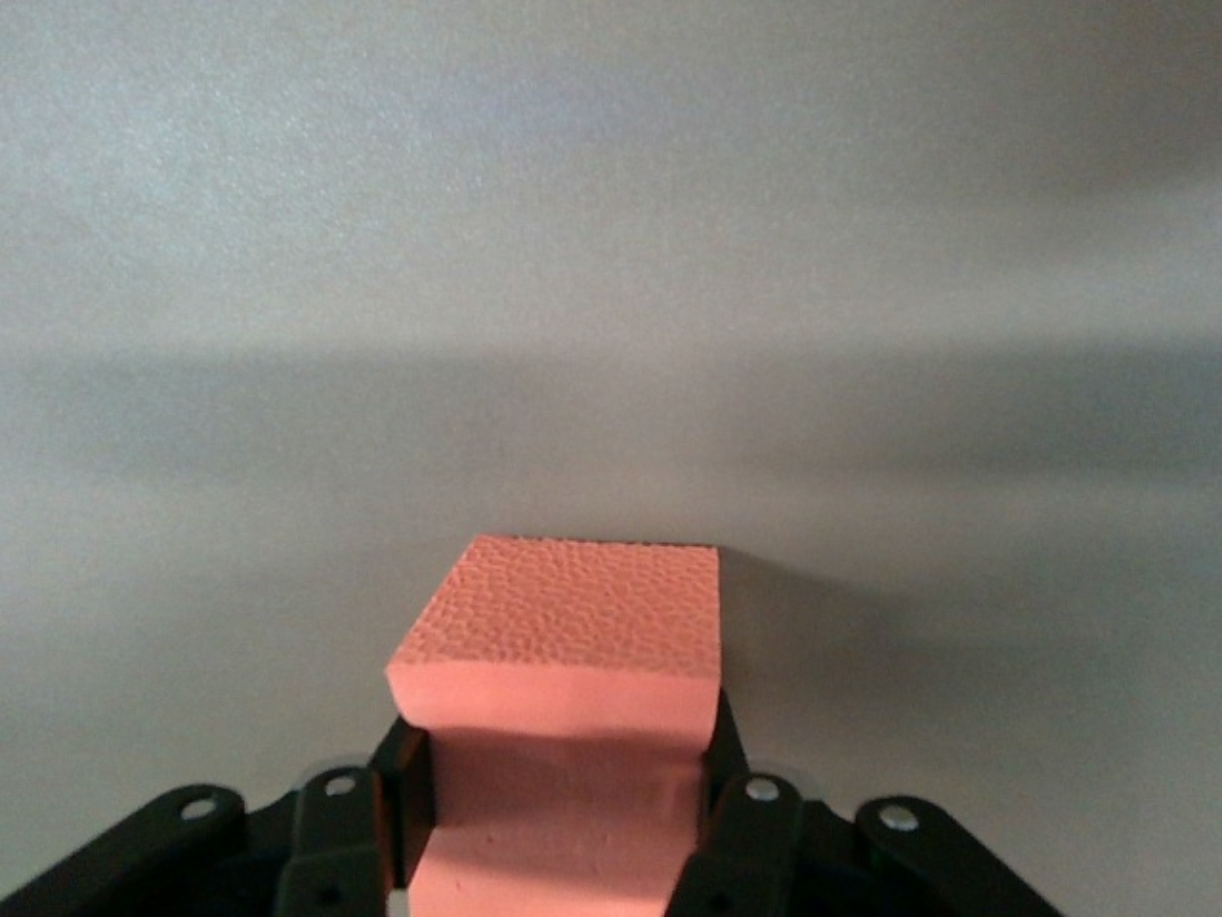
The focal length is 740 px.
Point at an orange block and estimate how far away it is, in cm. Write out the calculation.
Pixel: (558, 667)
Opposite edges: (422, 726), (711, 726)
Apparent span = 711 - 422 = 289 px
Physical span ≈ 5.3 cm
Distance = focal length · physical span / apparent span = 740 · 5.3 / 289 = 13.6 cm
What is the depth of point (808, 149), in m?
0.153
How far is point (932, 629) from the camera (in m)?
0.179
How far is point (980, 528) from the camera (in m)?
0.172
